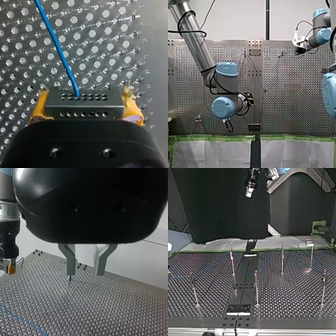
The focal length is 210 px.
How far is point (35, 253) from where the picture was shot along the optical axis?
1.053 m

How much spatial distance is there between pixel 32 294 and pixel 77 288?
0.186 metres

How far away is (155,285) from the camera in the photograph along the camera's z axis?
146.1cm

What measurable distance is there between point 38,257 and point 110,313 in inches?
17.65

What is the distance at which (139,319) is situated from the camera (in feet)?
2.531

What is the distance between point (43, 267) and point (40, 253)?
0.438 ft

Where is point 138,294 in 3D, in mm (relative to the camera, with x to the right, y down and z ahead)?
(225, 177, 904)

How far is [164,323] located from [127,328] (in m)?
0.151

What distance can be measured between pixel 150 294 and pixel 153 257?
513 mm

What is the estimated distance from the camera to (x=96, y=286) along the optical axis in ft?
2.947

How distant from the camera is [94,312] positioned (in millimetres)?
760

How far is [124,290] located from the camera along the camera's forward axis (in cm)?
91.1

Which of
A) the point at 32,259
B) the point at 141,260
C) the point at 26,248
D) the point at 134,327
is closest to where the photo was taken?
the point at 134,327

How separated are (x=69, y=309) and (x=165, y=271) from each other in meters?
0.865

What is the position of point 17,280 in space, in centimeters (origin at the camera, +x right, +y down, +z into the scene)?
(-26.7, 11.5, 84.2)

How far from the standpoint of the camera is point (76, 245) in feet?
4.934

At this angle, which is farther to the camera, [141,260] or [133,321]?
[141,260]

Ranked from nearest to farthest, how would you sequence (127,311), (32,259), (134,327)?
(134,327)
(127,311)
(32,259)

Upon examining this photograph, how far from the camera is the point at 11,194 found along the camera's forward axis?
551 mm

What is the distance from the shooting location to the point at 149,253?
1.384 metres

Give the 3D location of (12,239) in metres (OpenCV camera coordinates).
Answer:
(-0.209, -0.038, 0.610)

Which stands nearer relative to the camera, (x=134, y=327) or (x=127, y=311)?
(x=134, y=327)

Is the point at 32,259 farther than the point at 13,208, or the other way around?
the point at 32,259
